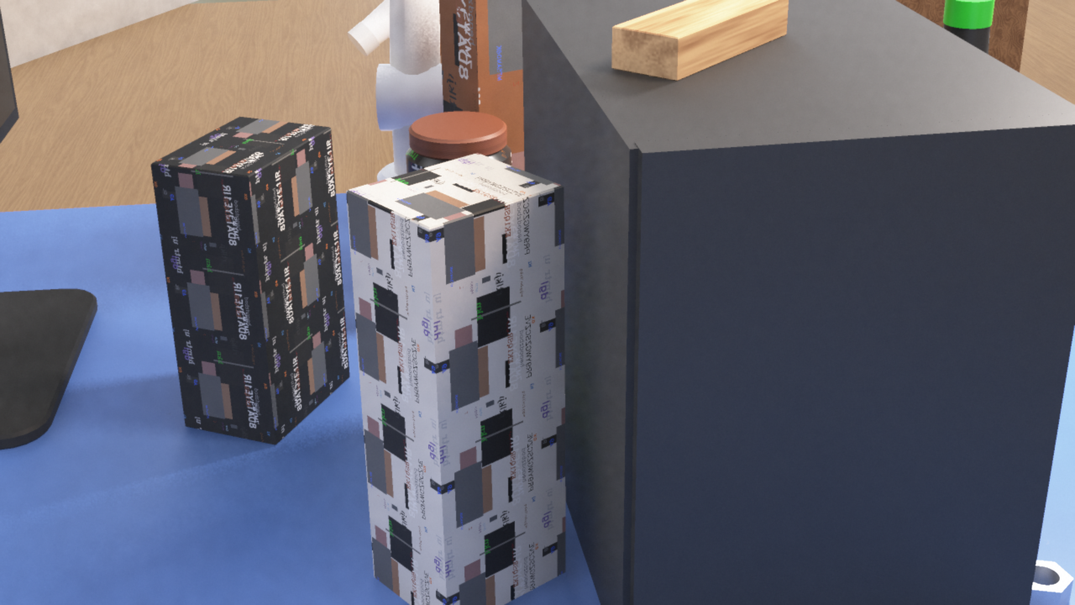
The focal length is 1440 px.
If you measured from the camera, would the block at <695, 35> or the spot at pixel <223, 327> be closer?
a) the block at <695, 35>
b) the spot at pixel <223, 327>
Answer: a
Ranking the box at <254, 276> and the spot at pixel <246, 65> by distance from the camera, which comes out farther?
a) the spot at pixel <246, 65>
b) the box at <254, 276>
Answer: a
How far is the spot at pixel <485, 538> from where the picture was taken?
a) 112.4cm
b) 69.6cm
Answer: b
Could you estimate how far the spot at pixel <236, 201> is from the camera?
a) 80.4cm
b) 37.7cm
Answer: a
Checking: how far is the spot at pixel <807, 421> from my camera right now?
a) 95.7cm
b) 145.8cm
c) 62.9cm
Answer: c
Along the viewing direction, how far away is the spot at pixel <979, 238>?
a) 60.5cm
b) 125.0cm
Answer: a
